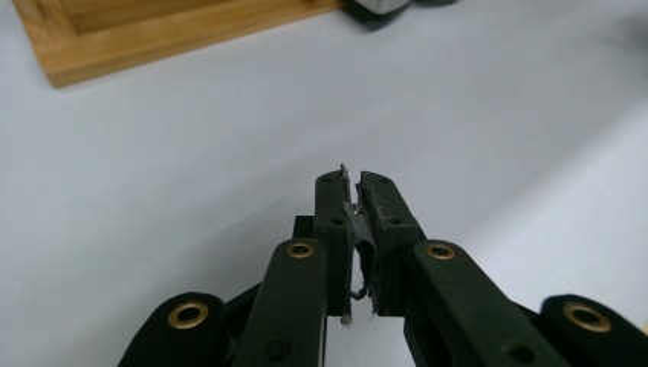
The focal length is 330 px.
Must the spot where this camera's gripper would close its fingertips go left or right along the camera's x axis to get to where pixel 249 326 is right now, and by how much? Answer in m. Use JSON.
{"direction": "left", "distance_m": 0.021}

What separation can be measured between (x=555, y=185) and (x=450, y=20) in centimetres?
14.6

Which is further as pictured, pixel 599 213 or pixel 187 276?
pixel 599 213

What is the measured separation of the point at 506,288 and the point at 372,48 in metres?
0.17

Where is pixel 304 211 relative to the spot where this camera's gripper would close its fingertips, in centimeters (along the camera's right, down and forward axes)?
(-1.9, 0.6, 4.5)

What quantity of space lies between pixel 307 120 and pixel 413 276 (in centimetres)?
12.9

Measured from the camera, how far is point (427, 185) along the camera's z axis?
0.18 metres

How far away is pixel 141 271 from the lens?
0.13 m

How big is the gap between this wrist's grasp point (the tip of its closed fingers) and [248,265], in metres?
0.06

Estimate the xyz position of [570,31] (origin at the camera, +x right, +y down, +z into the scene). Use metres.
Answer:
(0.210, -0.130, 0.280)

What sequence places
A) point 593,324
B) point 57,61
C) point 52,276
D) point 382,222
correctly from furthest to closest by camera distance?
point 57,61, point 52,276, point 382,222, point 593,324

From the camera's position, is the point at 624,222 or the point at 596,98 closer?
the point at 624,222

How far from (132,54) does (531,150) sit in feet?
0.78

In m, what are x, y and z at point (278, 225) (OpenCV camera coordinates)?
(-0.021, 0.019, 0.153)

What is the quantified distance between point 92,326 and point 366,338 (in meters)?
0.10

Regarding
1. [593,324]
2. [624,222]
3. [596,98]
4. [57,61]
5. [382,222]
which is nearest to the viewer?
[593,324]

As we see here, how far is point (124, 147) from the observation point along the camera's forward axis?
0.16 meters

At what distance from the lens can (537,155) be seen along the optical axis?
8.04 inches

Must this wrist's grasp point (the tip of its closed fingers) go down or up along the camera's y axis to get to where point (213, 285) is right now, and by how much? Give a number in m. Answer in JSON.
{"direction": "down", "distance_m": 0.034}

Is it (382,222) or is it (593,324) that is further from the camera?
(382,222)

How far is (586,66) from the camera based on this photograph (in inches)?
10.22

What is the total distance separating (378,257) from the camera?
0.258 feet

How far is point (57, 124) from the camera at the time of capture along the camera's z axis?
15.6 cm

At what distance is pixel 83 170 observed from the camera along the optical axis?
0.485 feet

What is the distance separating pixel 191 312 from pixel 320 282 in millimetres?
23

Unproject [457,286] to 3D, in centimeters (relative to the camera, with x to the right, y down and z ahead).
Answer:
(2.5, 1.9, 6.1)

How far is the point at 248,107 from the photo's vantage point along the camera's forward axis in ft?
0.59
